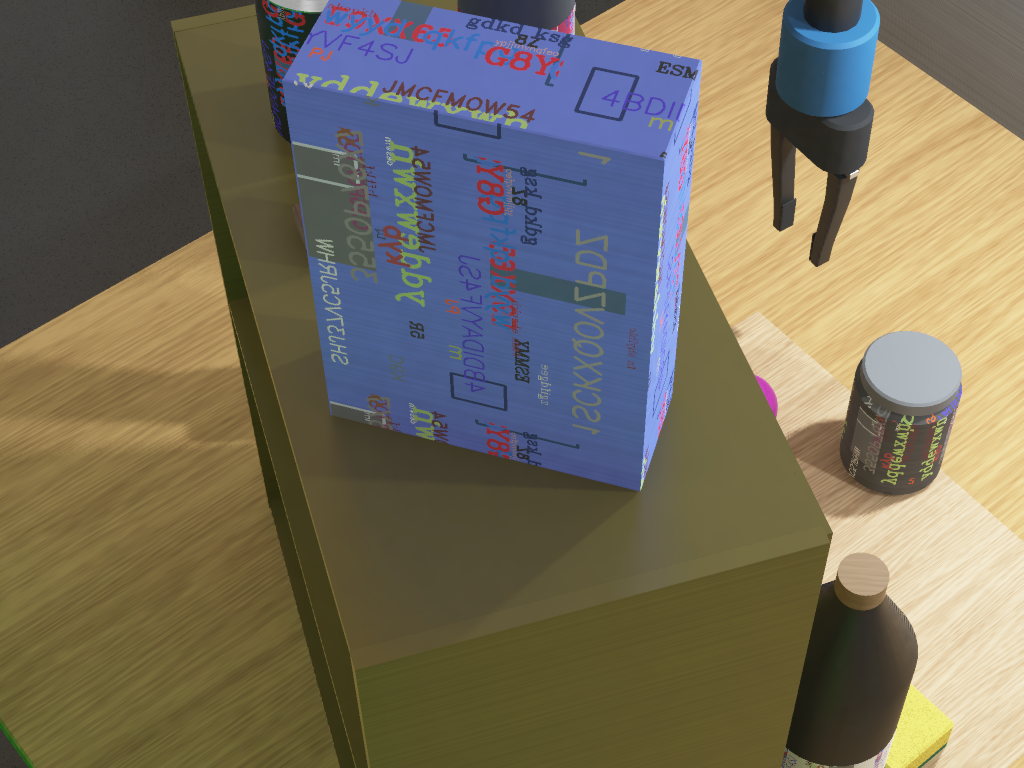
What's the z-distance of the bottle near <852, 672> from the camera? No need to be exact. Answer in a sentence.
I'd say 1.1 m.
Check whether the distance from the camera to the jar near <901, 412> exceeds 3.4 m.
No.
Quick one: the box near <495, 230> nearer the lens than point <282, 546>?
Yes.
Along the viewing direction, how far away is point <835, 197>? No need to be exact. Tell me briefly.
Maybe 1.4 m.
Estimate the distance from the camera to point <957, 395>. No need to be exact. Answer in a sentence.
Point <957, 395> sits about 1.4 m away.
